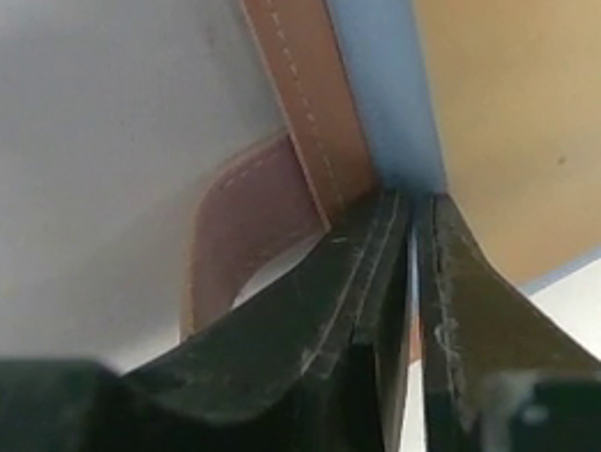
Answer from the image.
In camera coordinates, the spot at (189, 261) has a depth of 14.1 cm.
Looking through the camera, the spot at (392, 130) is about 13.4 cm away.
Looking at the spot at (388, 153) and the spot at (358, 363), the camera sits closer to the spot at (358, 363).
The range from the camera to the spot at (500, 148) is 14.4 cm.
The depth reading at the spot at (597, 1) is 13.3 cm.
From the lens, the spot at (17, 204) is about 12.5 cm away.
